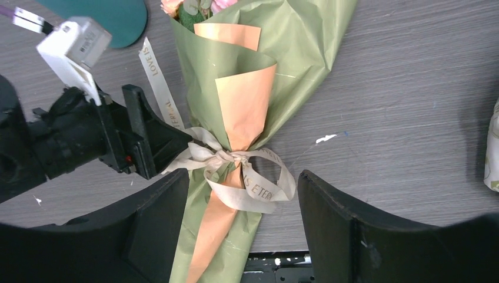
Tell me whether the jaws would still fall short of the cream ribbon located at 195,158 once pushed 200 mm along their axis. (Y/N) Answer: N
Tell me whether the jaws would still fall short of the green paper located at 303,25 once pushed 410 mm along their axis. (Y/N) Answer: N
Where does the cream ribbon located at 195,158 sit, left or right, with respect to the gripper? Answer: left
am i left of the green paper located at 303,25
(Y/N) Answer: Y
